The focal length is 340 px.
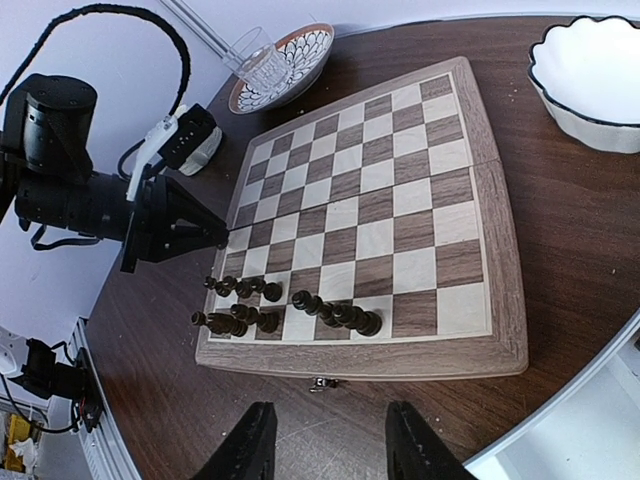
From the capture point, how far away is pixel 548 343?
17.0 cm

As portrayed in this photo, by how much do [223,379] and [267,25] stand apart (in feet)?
2.051

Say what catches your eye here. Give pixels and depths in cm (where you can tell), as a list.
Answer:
- patterned plate [301, 55]: 51.0 cm
- glass [258, 62]

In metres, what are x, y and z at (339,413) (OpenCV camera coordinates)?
(0.011, 0.129, 0.227)

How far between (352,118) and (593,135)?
227 millimetres

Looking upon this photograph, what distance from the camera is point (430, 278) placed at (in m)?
0.211

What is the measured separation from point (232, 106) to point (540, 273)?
1.609 ft

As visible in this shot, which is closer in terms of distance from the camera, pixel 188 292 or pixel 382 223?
pixel 382 223

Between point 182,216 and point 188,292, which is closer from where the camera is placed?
point 182,216

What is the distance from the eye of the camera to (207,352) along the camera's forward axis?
29.9 cm

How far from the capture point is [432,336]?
0.634 feet

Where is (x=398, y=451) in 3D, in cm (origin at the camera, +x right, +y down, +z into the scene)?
(2.0, 6.0, 8.0)

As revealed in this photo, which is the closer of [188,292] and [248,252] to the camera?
[248,252]

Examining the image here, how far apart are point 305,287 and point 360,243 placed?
5.6cm

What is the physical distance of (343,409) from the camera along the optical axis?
0.227 m

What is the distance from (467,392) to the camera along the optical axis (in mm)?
186

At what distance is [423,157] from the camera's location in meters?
0.257

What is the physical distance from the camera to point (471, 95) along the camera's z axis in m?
0.257
